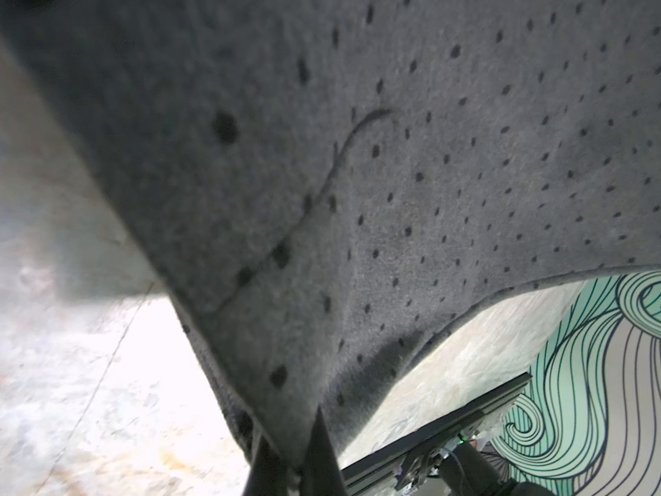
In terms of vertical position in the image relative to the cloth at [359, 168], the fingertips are further down.
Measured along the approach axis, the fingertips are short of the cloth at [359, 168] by 4.7 centimetres.
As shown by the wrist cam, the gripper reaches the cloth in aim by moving up.
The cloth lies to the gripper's right.
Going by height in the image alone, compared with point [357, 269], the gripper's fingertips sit lower.
